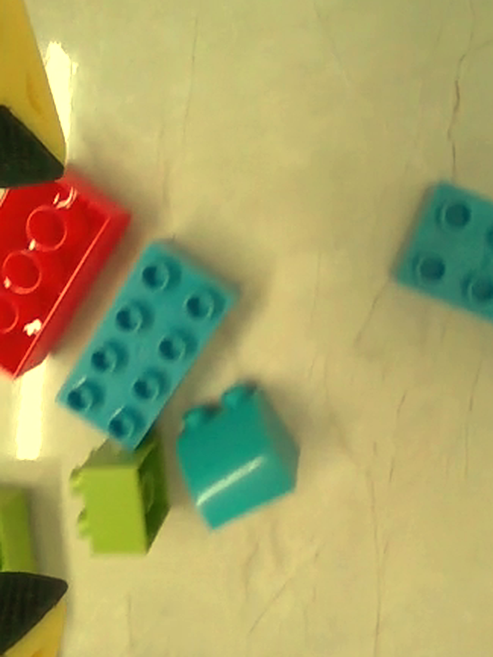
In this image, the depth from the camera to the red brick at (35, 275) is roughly 18.8 centimetres.
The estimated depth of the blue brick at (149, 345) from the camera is 18.9 centimetres.
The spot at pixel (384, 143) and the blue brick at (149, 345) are 9.6 centimetres apart.
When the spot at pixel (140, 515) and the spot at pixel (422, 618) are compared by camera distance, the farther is the spot at pixel (422, 618).
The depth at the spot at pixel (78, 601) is 23.5 centimetres.
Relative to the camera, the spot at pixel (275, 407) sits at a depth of 20.8 centimetres.
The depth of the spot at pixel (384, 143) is 18.7 centimetres.
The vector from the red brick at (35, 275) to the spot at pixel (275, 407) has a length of 9.0 centimetres.
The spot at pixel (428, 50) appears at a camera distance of 18.1 centimetres.
